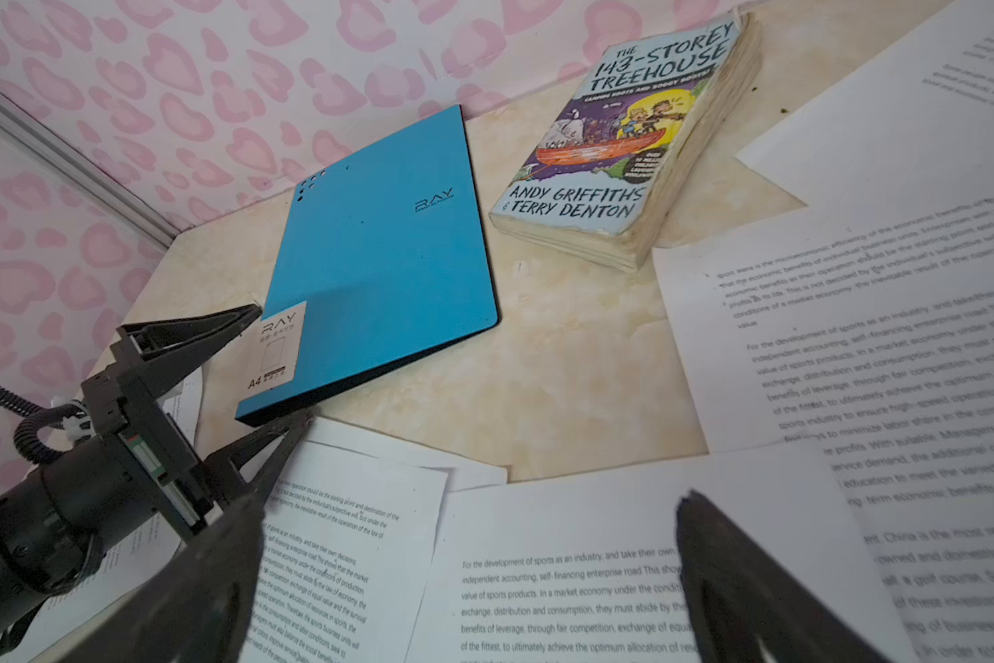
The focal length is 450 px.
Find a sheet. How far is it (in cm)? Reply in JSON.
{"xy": [903, 334], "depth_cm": 20.5}
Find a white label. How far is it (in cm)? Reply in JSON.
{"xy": [277, 342], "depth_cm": 40.6}
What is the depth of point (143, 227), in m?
0.773
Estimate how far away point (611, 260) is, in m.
0.293
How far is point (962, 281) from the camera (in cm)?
20.5
